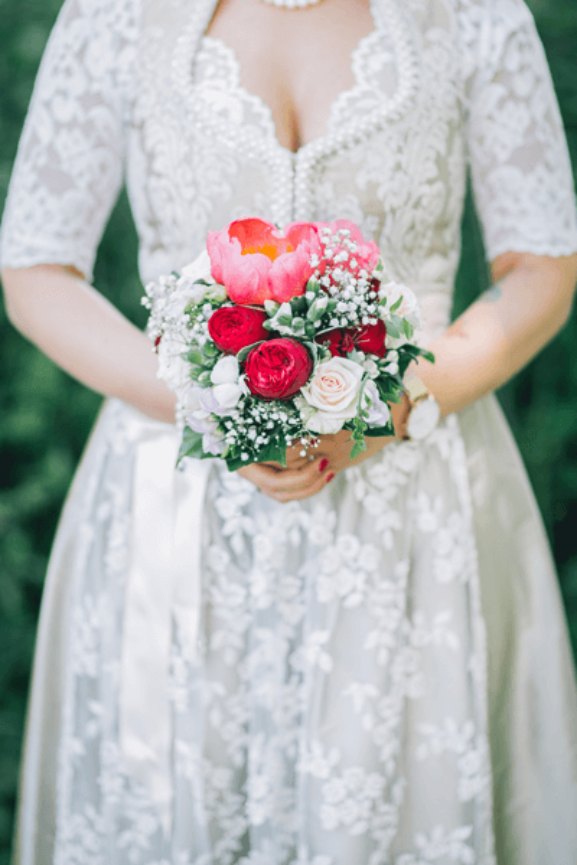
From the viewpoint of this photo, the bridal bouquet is 1.01 m away.
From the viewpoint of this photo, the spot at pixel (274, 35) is 1.23 m away.
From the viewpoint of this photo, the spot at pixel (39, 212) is 1.25 m away.
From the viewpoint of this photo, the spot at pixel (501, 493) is 1.34 m away.
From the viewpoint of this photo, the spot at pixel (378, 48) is 1.24 m away.
